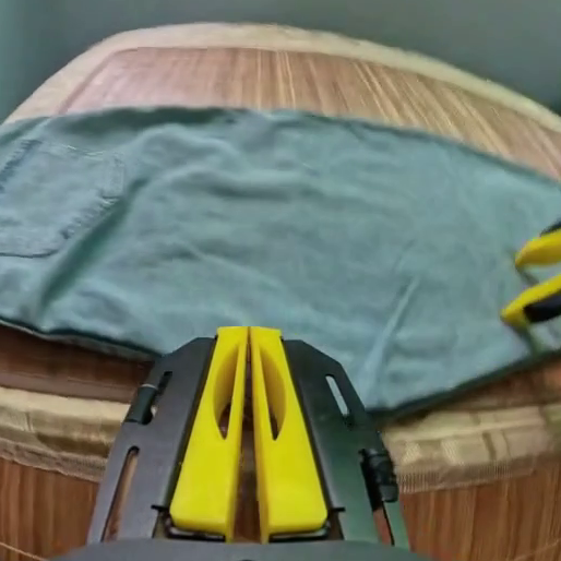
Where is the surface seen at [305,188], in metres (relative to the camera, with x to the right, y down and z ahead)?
(0.024, -0.087, 0.287)

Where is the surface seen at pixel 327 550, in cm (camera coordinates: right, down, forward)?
(1.1, 4.9, 4.3)

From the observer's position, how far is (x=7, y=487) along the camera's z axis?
127 mm

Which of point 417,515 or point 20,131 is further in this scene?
point 20,131

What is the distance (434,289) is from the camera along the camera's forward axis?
0.24 meters

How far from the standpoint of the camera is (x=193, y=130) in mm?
325

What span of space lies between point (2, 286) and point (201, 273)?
0.16 metres

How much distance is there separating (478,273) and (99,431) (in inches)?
13.21

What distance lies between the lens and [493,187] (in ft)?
1.14

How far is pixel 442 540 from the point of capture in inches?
5.55

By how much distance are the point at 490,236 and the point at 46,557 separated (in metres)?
0.48

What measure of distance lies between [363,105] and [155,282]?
0.40 metres

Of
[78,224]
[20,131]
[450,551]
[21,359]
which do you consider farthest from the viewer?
[20,131]

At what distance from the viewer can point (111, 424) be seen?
0.16 metres

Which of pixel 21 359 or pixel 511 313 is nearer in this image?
pixel 21 359

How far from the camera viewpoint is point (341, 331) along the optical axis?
21.3 centimetres

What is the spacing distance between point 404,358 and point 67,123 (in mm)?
423

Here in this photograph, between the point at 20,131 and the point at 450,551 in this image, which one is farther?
the point at 20,131

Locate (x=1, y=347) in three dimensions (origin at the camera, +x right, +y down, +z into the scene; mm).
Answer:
(-218, 43, 175)

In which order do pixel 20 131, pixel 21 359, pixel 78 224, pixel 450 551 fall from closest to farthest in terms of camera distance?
pixel 450 551 < pixel 21 359 < pixel 78 224 < pixel 20 131

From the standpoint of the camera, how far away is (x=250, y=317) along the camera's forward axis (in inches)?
8.26

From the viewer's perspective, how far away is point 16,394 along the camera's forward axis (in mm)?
161

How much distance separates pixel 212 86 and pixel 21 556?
582 mm
